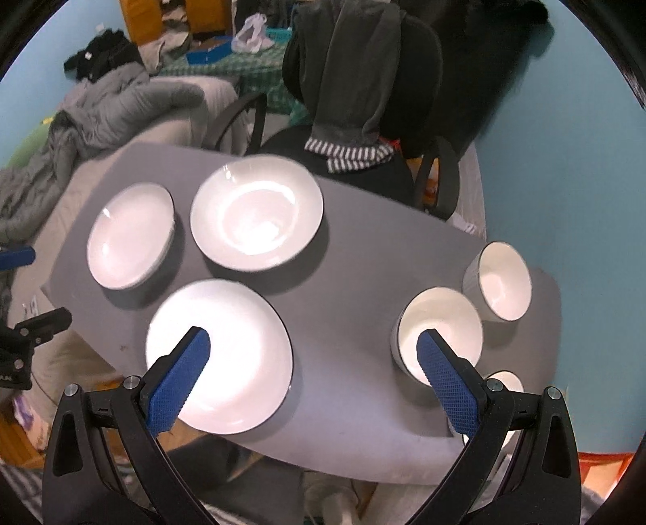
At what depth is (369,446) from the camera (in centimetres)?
21.3

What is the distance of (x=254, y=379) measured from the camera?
0.230 metres

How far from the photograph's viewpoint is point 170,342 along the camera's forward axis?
0.228 metres

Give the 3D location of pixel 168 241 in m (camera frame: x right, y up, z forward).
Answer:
(-0.175, 0.025, 0.258)

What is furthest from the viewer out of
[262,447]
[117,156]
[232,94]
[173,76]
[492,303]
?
[173,76]

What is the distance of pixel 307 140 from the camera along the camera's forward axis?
647 mm

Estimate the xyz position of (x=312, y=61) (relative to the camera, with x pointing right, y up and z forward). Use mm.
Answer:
(-6, 521, 481)

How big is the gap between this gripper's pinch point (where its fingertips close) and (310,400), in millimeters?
150

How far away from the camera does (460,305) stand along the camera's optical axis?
23.6 cm

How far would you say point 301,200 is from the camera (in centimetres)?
30.2

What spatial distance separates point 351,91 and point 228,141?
0.680m

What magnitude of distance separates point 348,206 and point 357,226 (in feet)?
0.107

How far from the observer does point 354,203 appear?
32.3cm

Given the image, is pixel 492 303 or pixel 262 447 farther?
pixel 492 303

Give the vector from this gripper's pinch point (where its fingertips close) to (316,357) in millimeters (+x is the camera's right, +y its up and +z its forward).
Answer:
(1, -65, 121)

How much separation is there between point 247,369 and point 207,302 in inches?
3.24

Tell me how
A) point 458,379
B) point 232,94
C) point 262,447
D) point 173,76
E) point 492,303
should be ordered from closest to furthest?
1. point 458,379
2. point 262,447
3. point 492,303
4. point 232,94
5. point 173,76

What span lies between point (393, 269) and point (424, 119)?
1.689 feet

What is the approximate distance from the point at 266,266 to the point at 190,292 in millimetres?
88

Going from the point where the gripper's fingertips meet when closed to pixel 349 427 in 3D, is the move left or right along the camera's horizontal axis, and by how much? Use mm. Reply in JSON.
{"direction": "right", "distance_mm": 37}

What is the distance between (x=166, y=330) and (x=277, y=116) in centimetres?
143.8

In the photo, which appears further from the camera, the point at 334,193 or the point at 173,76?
the point at 173,76

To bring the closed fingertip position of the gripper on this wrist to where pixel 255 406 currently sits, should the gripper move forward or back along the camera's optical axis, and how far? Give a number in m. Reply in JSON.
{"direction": "forward", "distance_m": 0.083}

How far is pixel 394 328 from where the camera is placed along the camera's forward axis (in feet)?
0.841

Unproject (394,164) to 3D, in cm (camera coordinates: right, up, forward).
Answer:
(22.8, 28.0, 63.6)

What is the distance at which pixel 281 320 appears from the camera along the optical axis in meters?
0.241

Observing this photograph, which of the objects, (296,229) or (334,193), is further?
(334,193)
